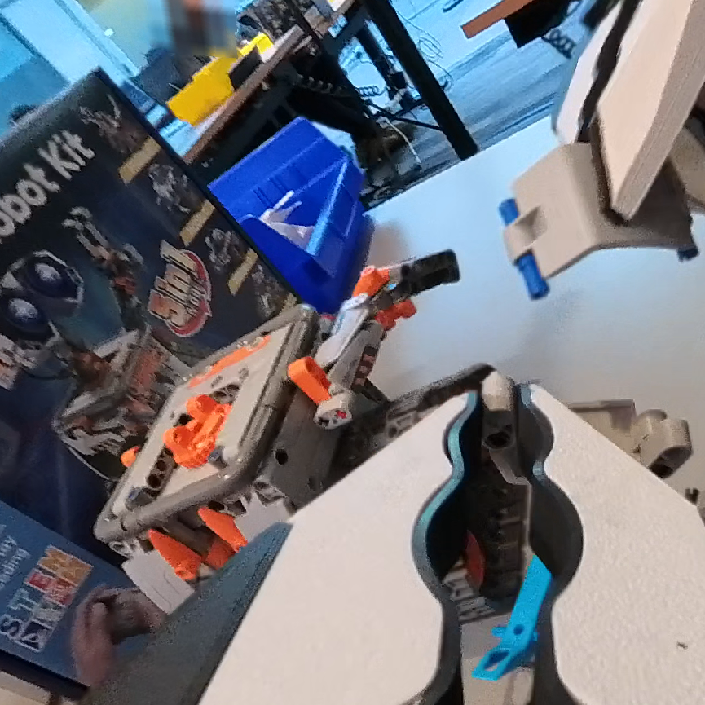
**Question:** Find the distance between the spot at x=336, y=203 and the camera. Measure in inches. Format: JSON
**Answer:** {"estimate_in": 25.6}

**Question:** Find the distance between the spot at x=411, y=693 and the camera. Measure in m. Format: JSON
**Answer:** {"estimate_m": 0.065}

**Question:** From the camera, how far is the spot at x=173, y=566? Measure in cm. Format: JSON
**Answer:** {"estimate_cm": 25.5}

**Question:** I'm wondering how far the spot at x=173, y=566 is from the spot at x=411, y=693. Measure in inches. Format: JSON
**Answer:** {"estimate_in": 8.1}

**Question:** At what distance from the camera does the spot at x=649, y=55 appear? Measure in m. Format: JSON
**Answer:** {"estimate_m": 0.142}

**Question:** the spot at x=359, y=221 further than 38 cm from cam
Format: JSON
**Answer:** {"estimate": true}

